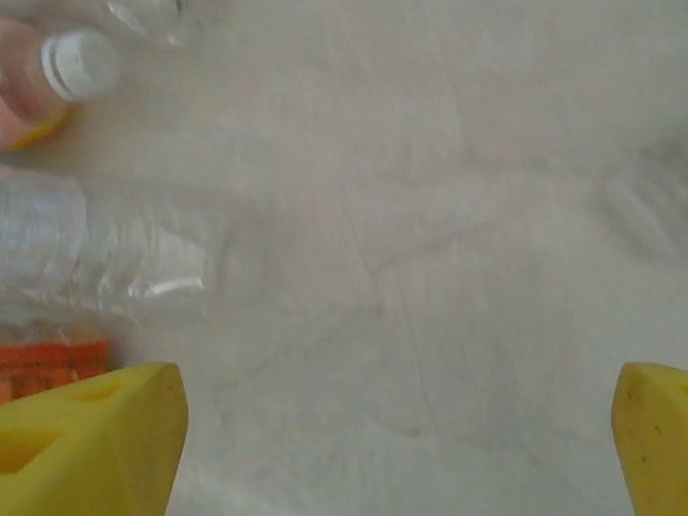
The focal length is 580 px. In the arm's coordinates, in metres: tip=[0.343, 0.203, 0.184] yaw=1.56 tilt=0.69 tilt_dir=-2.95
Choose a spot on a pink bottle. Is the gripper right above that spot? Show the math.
Pink bottle: pixel (3, 80)
Where the gripper would land: (462, 337)
Offset right in the picture ~ -0.196 m
Offset up in the picture ~ 0.113 m
Picture right, in the arm's axes = (cos(yaw), sin(yaw)) = (cos(1.56), sin(1.56)) = (0.011, 1.000)
Picture up, in the arm's axes = (-sin(yaw), cos(yaw)) = (-1.000, 0.011)
Move = offset right * picture right + offset up * picture up = -0.196 * (0.011, 1.000) + 0.113 * (-1.000, 0.011) = (-0.115, -0.195) m
Target = tip + move = (0.343, 0.203) + (-0.115, -0.195) = (0.228, 0.008) m
Distance to move = sqrt((-0.115)**2 + (-0.195)**2) = 0.226 m
Lined up (within 0.02 m)? 0.226 >= 0.02, so no
